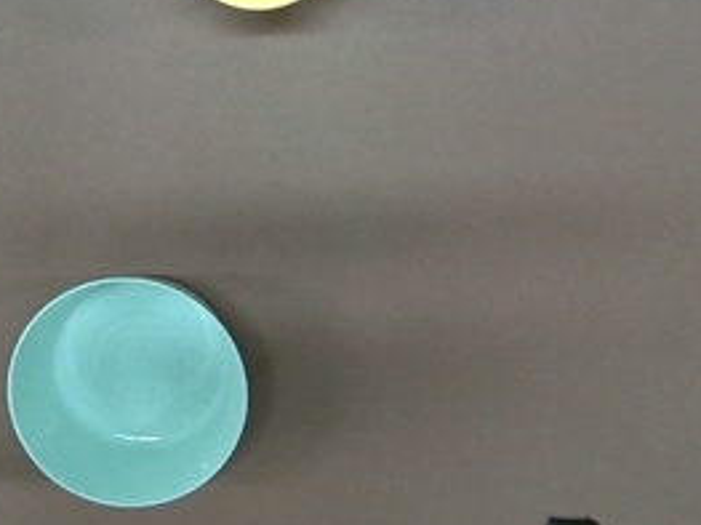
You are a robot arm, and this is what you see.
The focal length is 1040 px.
Q: the depth at the spot at column 449, row 331?
a. 26.0 cm b. 38.3 cm c. 83.1 cm d. 56.4 cm
A: d
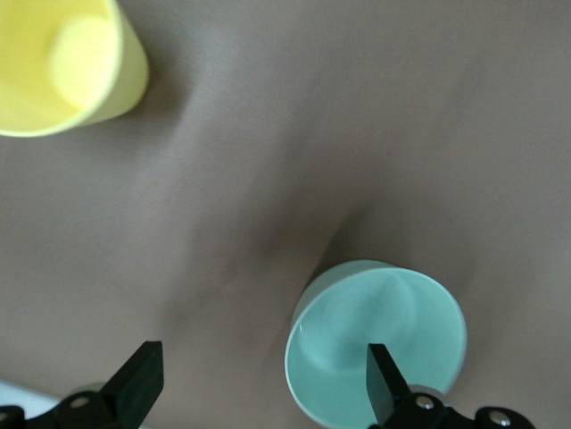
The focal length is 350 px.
Q: the depth at the spot at column 103, row 168?
a. 9.2 cm b. 20.3 cm
A: b
